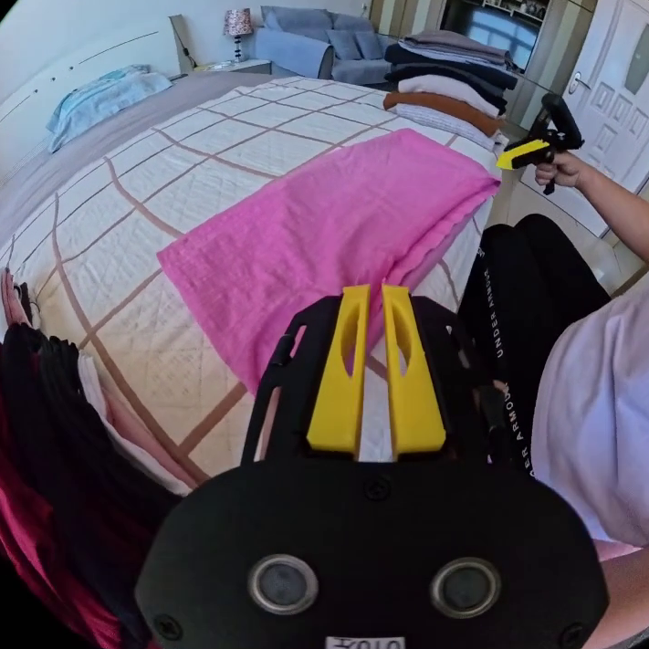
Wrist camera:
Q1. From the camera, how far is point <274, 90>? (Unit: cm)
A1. The depth is 72.0 centimeters.

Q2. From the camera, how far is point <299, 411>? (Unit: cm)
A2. The depth is 7.4 centimeters.

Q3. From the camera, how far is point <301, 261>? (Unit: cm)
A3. The depth is 30.1 centimeters.

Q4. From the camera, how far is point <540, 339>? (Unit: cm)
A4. The depth is 31.8 centimeters.

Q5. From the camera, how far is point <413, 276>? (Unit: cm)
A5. The depth is 30.7 centimeters.

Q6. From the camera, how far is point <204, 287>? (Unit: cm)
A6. The depth is 26.4 centimeters.

